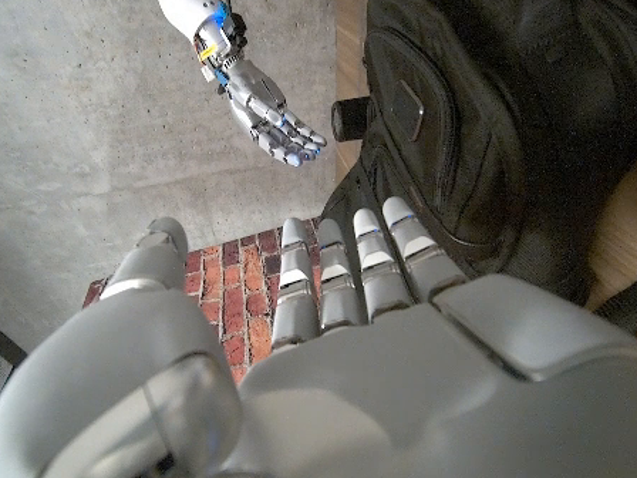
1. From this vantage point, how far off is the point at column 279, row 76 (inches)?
39.5 inches
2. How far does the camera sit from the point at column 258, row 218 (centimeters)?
125.5 centimeters
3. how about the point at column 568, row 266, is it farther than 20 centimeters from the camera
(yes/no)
Yes
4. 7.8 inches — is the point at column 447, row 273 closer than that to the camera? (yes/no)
Yes
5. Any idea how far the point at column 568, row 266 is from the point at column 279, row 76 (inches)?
37.1 inches
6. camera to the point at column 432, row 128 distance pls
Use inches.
11.0 inches
